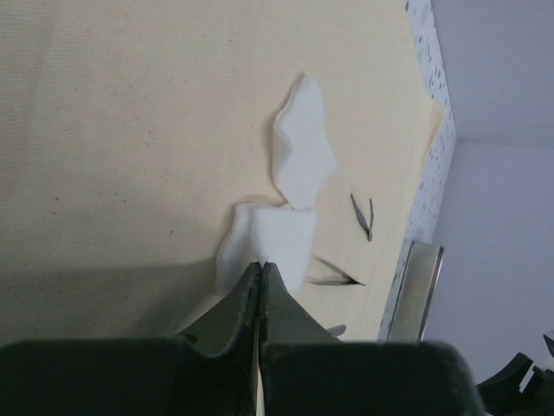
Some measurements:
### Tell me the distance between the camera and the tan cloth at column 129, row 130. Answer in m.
~0.094 metres

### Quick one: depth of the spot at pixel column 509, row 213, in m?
~0.838 metres

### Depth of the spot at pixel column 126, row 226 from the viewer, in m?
~0.099 metres

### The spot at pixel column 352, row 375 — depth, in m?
~0.032 metres

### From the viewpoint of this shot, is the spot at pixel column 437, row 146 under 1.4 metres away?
Yes

